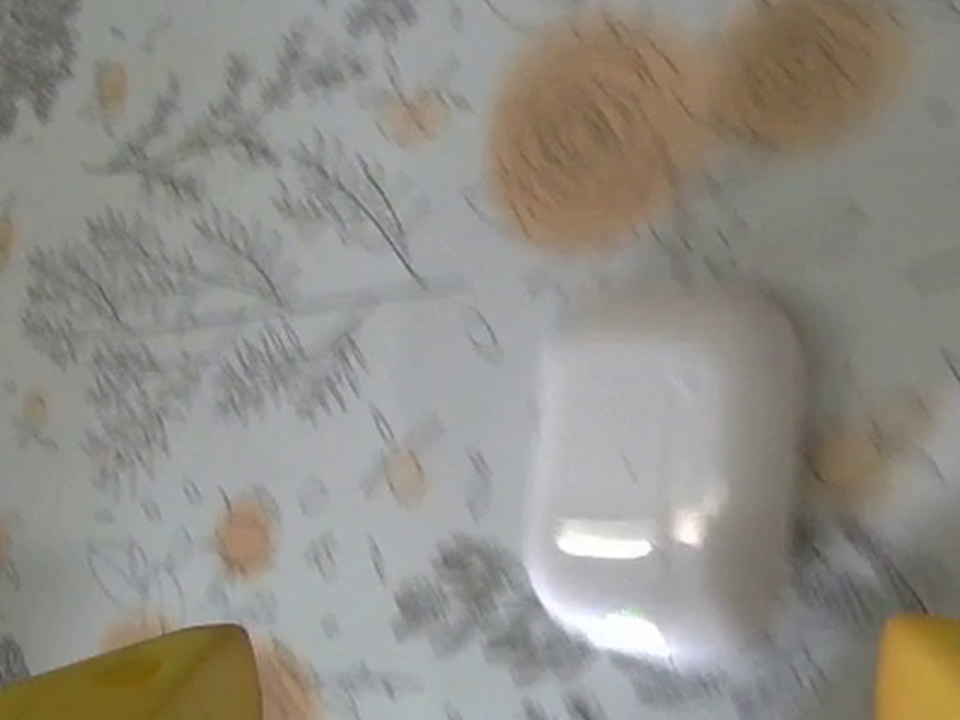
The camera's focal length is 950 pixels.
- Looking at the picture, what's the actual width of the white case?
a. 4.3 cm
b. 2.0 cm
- a
